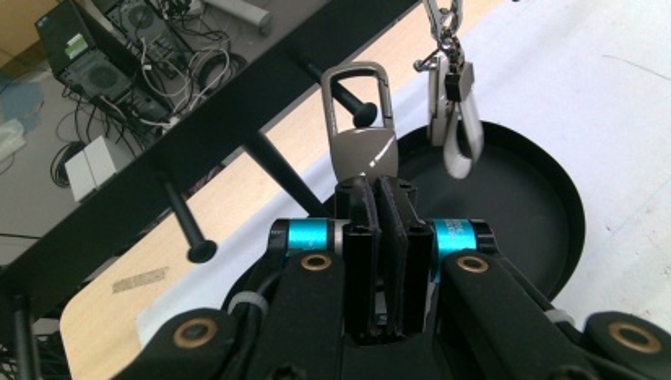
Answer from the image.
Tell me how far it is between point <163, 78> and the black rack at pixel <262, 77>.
About 154.2 centimetres

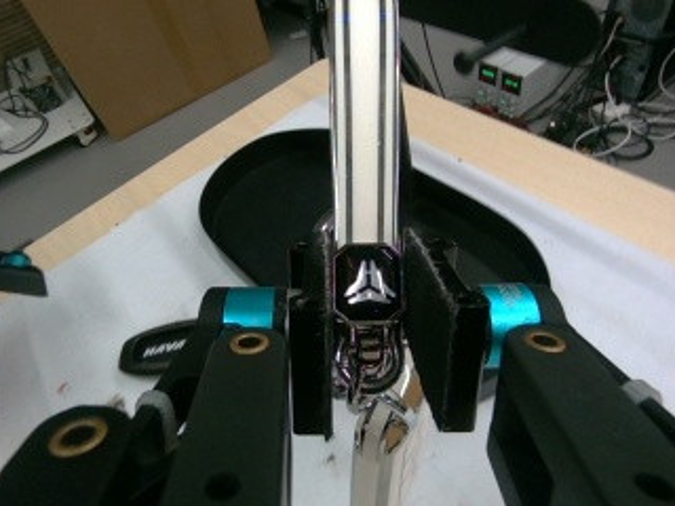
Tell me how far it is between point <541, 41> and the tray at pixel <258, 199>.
About 28.6 centimetres

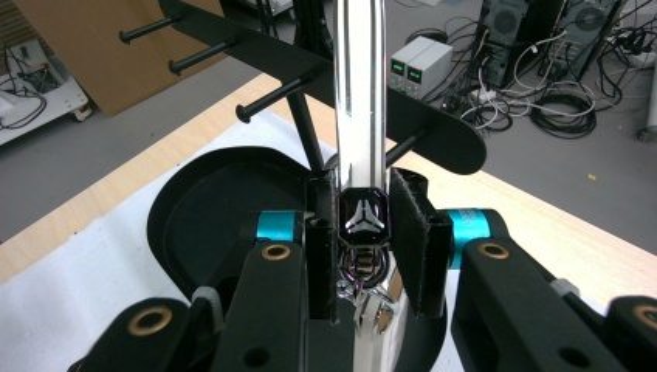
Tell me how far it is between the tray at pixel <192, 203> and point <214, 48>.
About 21.1 centimetres

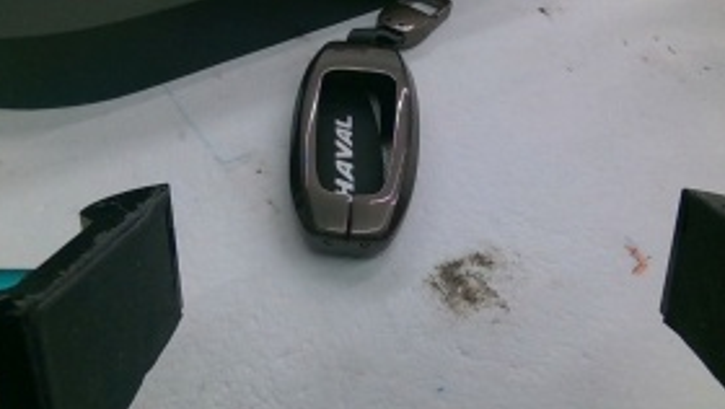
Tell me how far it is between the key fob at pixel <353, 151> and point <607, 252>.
About 8.6 centimetres

